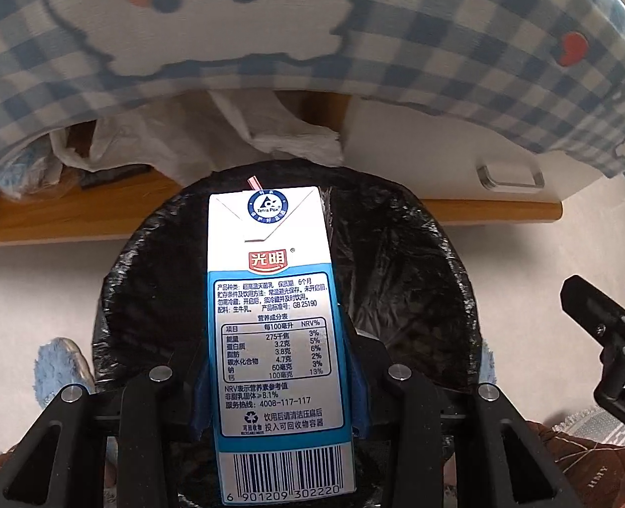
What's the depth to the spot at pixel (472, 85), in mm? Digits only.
109
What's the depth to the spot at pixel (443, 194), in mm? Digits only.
322
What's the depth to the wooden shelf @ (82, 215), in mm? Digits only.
277
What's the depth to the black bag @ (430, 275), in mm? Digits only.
232
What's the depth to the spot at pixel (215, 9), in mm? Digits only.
70
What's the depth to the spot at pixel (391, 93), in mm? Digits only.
123
